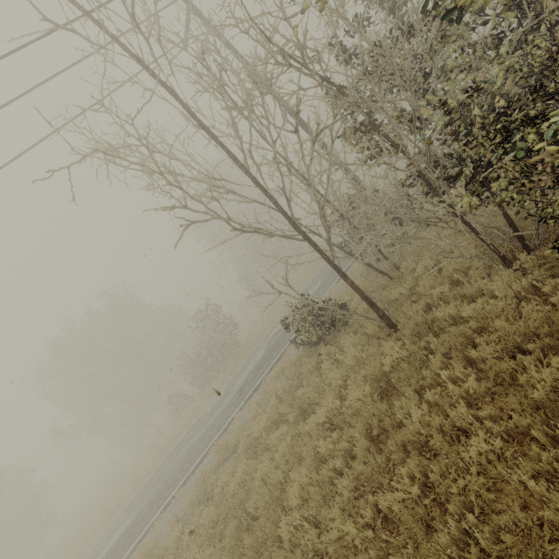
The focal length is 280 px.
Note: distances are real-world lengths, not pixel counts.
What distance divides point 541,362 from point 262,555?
18.4 feet

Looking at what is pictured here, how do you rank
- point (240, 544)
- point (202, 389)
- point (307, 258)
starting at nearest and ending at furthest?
point (240, 544), point (202, 389), point (307, 258)

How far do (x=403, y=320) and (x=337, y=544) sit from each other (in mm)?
4046

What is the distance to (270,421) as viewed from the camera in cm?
854

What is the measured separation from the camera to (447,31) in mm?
4547

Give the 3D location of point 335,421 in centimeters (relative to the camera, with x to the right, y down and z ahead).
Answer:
(129, 325, 640)

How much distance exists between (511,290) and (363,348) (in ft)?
11.9

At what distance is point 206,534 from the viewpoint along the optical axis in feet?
22.0

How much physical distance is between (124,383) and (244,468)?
31550mm

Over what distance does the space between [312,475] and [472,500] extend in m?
2.76

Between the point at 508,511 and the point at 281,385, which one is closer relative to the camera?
the point at 508,511

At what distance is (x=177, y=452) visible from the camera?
15.2 meters

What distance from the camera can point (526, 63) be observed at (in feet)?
14.3

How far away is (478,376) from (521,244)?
9.07 feet

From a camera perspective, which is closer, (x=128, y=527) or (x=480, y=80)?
(x=480, y=80)

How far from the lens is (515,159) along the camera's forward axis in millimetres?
3570

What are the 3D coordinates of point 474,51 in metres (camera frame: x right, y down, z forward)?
(3.53, -4.11, 5.05)

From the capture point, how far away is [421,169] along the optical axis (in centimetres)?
498

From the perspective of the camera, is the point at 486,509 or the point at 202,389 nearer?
the point at 486,509

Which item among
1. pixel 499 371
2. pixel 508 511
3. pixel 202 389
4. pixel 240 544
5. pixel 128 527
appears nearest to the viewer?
pixel 508 511

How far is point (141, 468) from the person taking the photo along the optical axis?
20.7 m

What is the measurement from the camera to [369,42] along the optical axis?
15.2 feet
